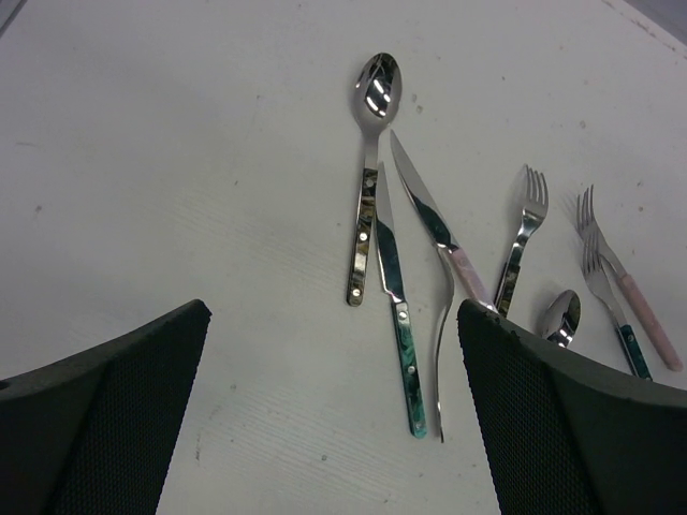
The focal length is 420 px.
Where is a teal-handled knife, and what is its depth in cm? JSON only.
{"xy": [388, 251], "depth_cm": 35.7}
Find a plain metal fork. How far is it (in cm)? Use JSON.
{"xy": [593, 268], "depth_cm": 41.1}
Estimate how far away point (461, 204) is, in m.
0.381
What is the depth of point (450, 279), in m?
0.370
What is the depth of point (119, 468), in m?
0.096
